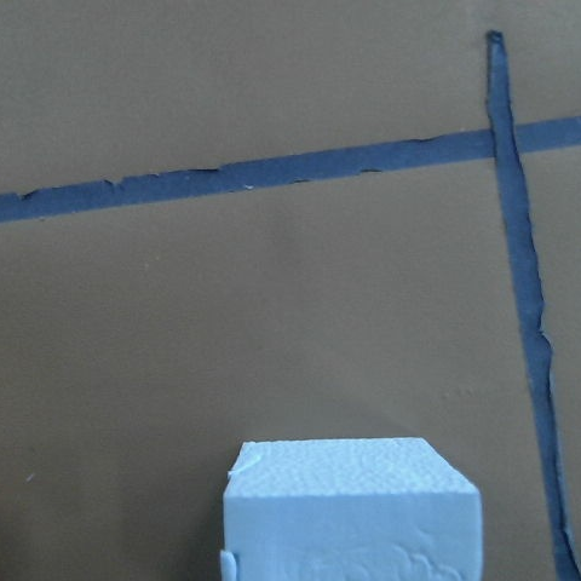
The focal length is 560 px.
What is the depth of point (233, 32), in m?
0.19
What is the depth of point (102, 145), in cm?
18.9
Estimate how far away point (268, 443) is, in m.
0.19
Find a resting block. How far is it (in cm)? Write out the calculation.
Pixel: (379, 508)
Opposite edges: (224, 509), (479, 509)
Size in pixels = 479 − 224 = 255 px
Actual size ≈ 6.0 cm
Distance from the camera = focal length × actual size / size in pixels = 560 × 6.0 / 255 = 13.2 cm
